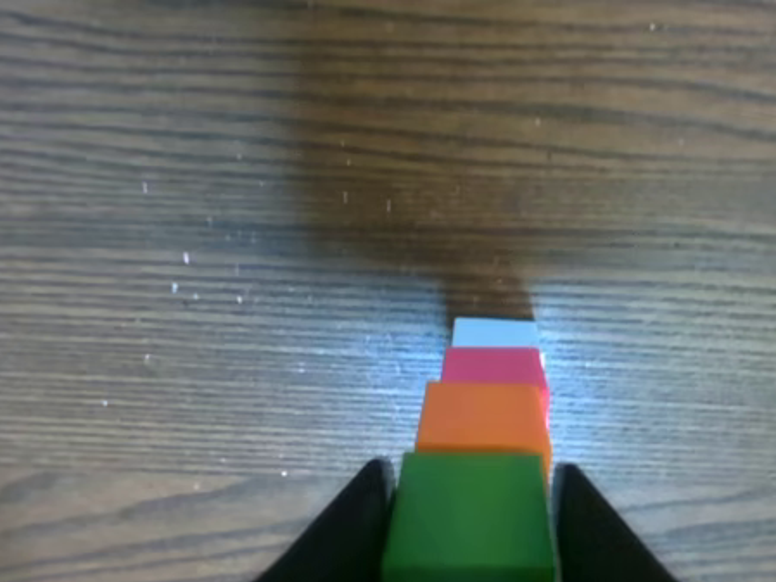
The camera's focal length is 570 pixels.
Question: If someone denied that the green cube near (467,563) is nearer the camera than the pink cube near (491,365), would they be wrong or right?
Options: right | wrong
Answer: wrong

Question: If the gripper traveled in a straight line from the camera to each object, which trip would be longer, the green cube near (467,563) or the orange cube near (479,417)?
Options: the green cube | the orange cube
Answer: the orange cube

